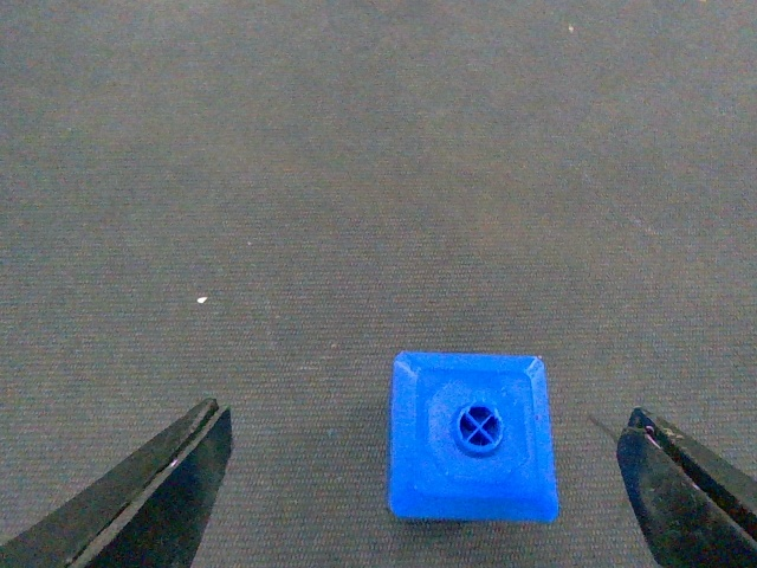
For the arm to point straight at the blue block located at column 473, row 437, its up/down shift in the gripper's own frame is 28 millimeters down.
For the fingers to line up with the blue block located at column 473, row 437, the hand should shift 14 millimeters to the right.
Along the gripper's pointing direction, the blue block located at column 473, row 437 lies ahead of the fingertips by 16 millimeters.
